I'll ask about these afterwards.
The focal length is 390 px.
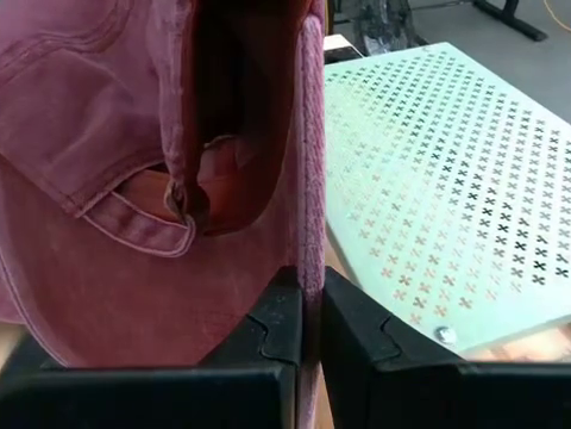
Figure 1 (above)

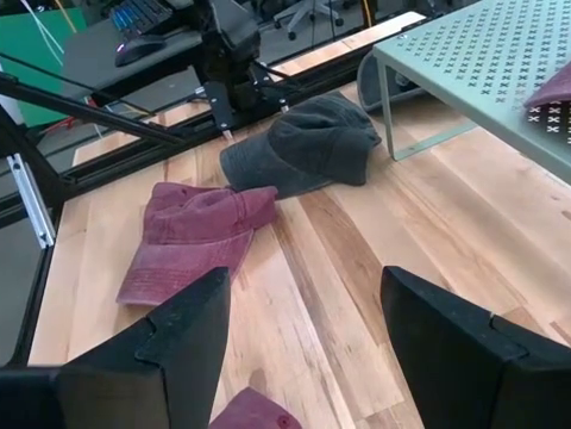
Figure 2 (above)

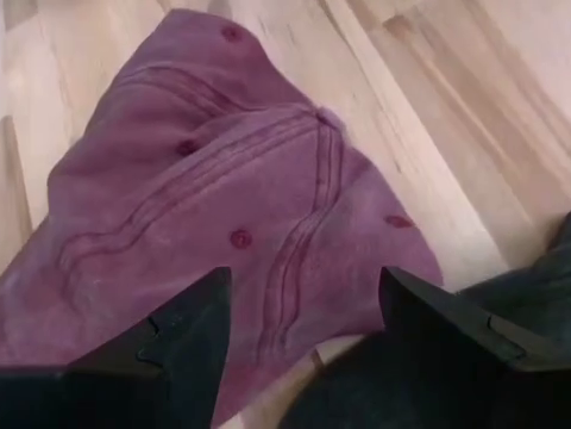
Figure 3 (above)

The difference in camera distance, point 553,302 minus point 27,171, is -11.6 cm.
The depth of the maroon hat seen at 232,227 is 15.9 cm.
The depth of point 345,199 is 14.1 cm.
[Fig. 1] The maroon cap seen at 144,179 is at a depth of 16.7 cm.
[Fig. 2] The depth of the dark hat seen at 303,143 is 49.5 cm.
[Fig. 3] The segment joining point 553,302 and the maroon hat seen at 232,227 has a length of 11.4 cm.
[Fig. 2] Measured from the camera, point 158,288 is 39.8 cm away.
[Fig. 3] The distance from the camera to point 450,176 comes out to 17.4 cm.
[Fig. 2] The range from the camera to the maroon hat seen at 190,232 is 43.4 cm.
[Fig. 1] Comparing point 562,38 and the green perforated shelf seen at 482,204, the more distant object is point 562,38.
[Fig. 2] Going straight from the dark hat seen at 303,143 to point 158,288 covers 24.9 cm.
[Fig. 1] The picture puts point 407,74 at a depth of 39.5 cm.
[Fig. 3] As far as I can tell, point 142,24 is 24.3 cm from the camera.
